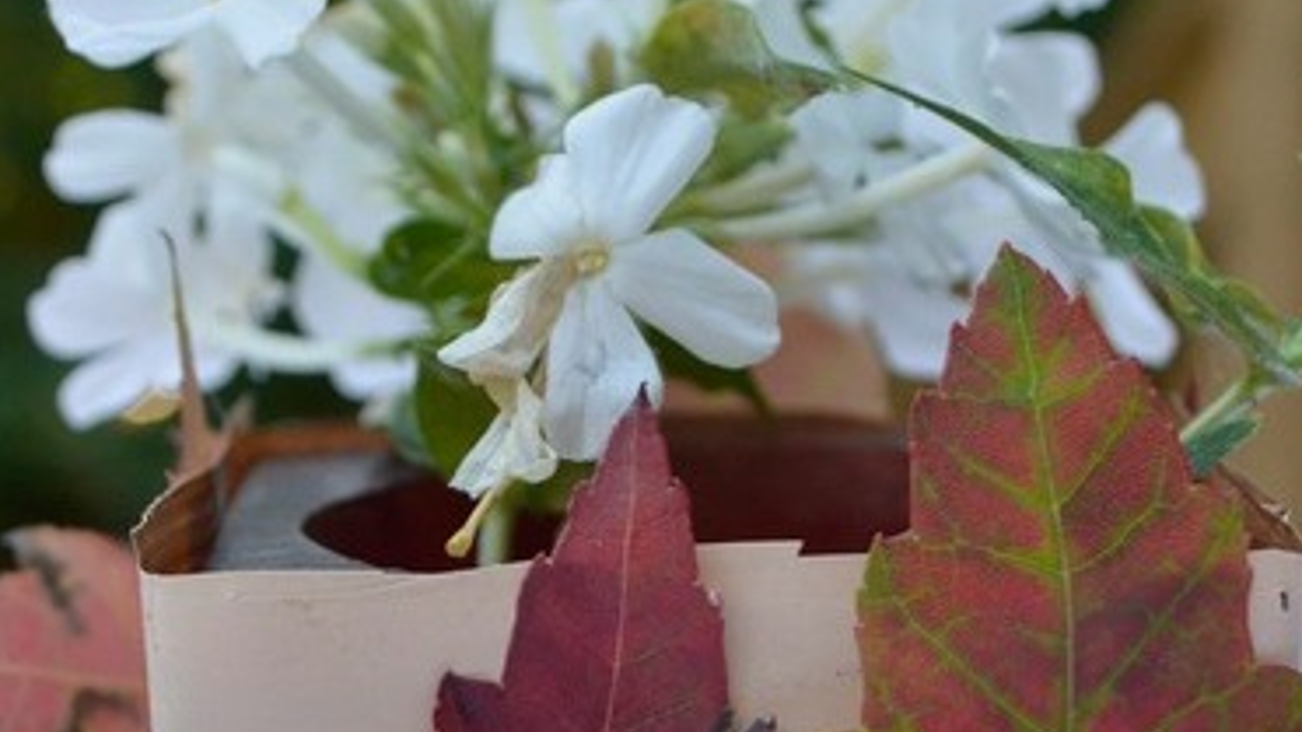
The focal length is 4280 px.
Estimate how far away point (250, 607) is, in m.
0.36
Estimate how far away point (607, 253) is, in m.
0.38
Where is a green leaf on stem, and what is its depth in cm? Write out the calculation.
Pixel: (1139, 236)
Endpoints: (855, 75), (1296, 380)
Size in pixels = √((1296 - 855)² + (380 - 75)²) = 536 px
Real size ≈ 4.7 cm
Depth = focal length · real size / size in pixels = 4280 · 4.7 / 536 = 37.5 cm
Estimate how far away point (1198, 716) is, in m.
0.34
